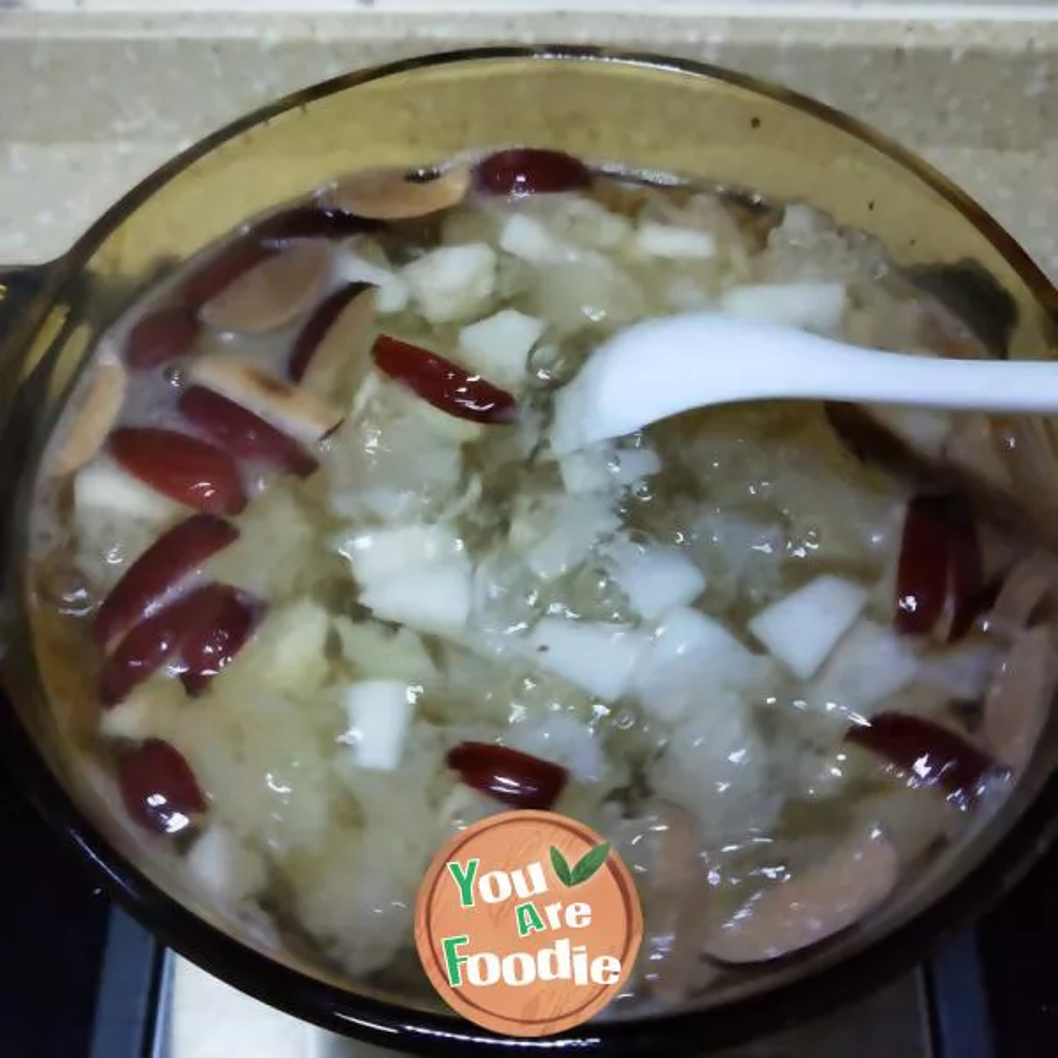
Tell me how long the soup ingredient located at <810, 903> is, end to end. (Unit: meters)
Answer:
0.036 metres
